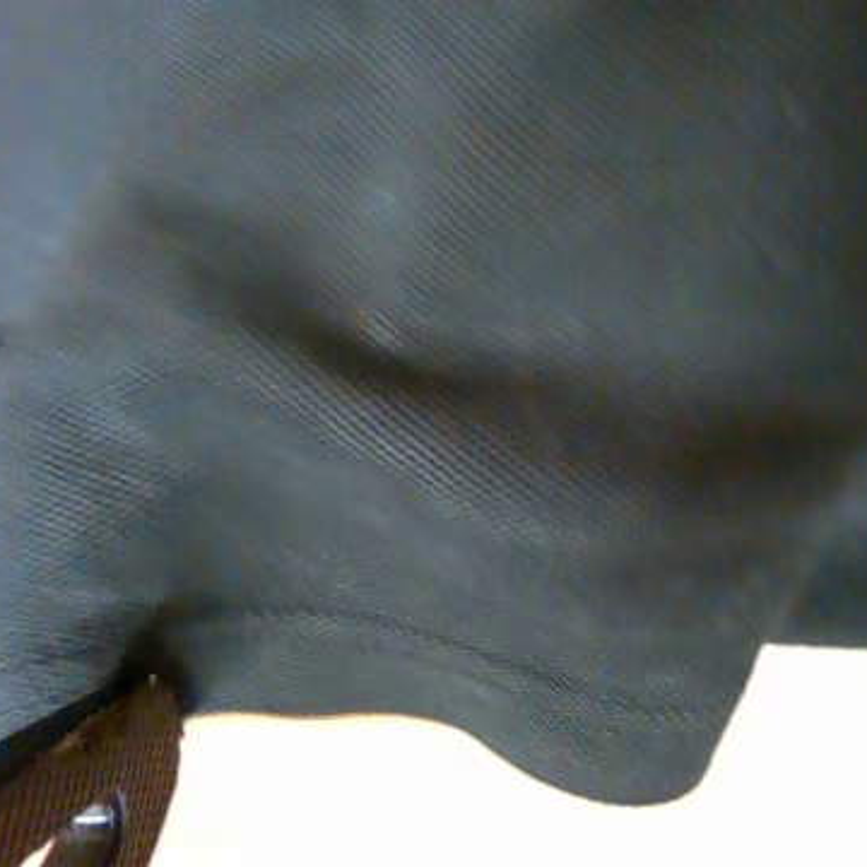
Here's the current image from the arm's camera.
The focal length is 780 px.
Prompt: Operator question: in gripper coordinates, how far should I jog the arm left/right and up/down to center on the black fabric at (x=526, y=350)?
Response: Left: 2 millimetres, up: 43 millimetres.

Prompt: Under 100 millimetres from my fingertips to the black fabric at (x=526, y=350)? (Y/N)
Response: Y.

